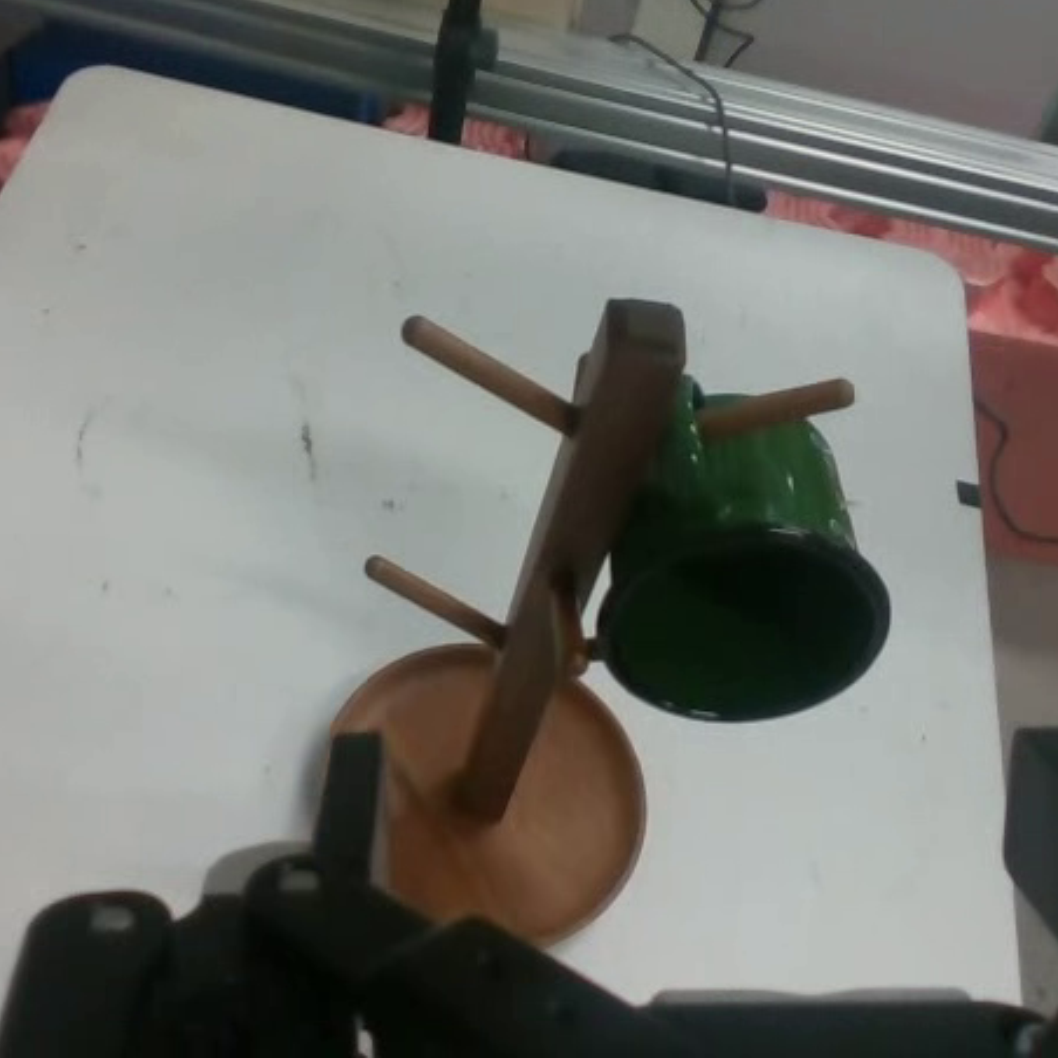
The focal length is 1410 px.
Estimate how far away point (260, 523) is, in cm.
72.6
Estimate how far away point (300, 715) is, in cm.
66.4
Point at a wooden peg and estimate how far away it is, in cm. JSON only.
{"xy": [429, 338], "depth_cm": 40.2}
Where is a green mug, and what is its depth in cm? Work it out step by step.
Location: (747, 612)
Endpoints: (699, 717), (814, 430)
Span in the image = √((814 − 699)² + (717 − 430)²) = 309 px
Real span ≈ 10.3 cm
Depth = focal length × real span ÷ span in the image = 1410 × 10.3 ÷ 309 = 47.0 cm
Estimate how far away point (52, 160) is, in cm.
86.8
